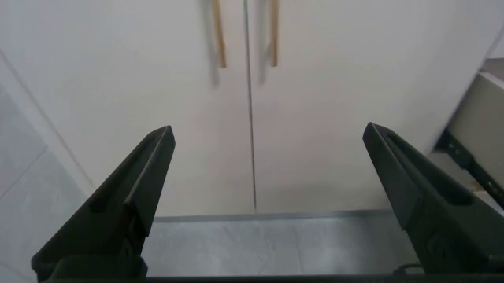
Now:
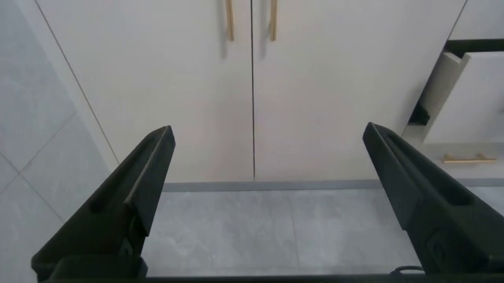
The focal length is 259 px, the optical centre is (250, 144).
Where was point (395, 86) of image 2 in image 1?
[420, 112]
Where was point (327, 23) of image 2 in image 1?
[341, 44]
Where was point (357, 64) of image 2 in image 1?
[376, 90]
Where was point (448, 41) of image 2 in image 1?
[486, 59]
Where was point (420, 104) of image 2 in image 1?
[450, 131]
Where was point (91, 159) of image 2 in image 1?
[67, 199]
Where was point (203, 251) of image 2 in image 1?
out of view
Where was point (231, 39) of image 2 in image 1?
[223, 66]
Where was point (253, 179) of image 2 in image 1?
[254, 211]
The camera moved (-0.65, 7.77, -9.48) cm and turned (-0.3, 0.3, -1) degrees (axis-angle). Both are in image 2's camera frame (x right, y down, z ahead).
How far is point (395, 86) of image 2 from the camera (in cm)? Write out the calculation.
Same point in image 1: (420, 112)
Lens distortion: small
Without the rotation = (420, 112) rotated by (0.3, -0.3, 1) degrees = (419, 114)
Shift in y = 114 − 86 = 28 px
Pixels from centre = 114 − 144 = -30 px
Depth = (focal length × move down − pixels from centre × move ahead) ÷ shift = (259 × 7.77 − (-30) × (-9.48)) ÷ 28 = (2012.43 − 284.4) ÷ 28 = 1728.03 ÷ 28 = 61.7 cm
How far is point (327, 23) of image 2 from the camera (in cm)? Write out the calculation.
Same point in image 1: (341, 44)
Lens distortion: small
Without the rotation = (341, 44) rotated by (0.3, -0.3, 1) degrees = (341, 44)
Shift in y = 44 − 23 = 21 px
Pixels from centre = 44 − 144 = -100 px
Depth = (focal length × move down − pixels from centre × move ahead) ÷ shift = (259 × 7.77 − (-100) × (-9.48)) ÷ 21 = (2012.43 − 948) ÷ 21 = 1064.43 ÷ 21 = 50.7 cm
